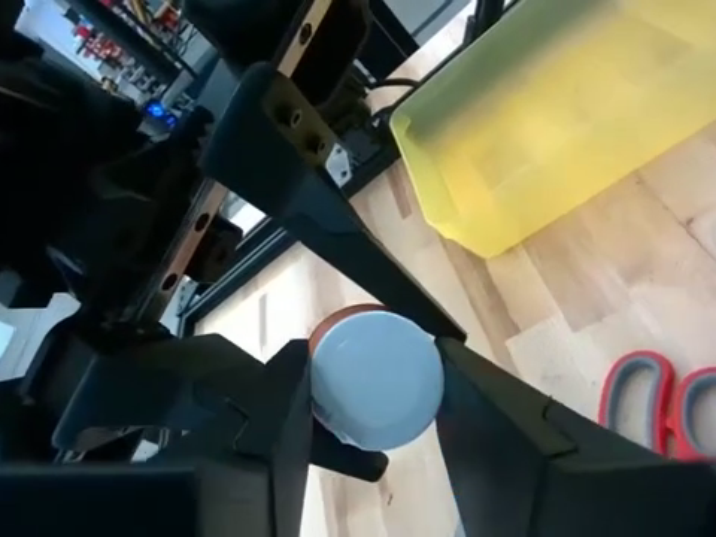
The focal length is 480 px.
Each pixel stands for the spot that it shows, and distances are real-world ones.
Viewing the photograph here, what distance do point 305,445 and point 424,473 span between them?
287 millimetres

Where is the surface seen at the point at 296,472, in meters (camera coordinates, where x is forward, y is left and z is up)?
(0.079, 0.010, -0.033)

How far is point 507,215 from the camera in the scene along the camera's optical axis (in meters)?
0.364

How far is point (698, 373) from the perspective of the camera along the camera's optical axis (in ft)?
0.858

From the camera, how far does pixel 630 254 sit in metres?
0.326

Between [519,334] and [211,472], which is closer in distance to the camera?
[211,472]

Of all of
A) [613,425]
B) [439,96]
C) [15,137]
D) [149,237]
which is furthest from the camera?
[439,96]

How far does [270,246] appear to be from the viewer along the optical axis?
631 millimetres

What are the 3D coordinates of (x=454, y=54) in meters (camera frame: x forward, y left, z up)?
(0.509, -0.099, 0.223)

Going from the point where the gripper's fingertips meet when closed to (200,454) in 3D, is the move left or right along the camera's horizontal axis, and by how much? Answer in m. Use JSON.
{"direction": "left", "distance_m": 0.023}

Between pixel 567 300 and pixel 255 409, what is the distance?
0.311m

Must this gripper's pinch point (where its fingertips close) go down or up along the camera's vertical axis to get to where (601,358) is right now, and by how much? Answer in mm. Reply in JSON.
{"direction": "down", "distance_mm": 35}

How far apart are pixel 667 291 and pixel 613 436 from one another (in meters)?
0.278

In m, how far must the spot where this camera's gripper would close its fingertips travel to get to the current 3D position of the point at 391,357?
0.013

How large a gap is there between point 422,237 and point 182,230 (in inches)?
13.75

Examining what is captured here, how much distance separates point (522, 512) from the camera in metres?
0.066

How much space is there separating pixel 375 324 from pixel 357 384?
0.041 feet

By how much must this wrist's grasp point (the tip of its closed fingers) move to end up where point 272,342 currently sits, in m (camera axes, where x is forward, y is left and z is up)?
(0.438, 0.102, -0.064)

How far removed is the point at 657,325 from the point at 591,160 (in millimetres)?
119

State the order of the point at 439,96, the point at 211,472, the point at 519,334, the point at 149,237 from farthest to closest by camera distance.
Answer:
the point at 439,96
the point at 519,334
the point at 149,237
the point at 211,472

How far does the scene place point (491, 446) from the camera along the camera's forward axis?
2.96 inches

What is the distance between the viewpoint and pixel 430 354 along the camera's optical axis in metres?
0.098

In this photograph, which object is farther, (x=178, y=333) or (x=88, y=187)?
(x=178, y=333)

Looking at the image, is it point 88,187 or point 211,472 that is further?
point 88,187

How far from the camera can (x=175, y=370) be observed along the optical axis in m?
0.124

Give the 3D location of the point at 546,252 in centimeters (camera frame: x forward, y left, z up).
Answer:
(36.8, -14.0, 1.2)

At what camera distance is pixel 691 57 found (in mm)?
295
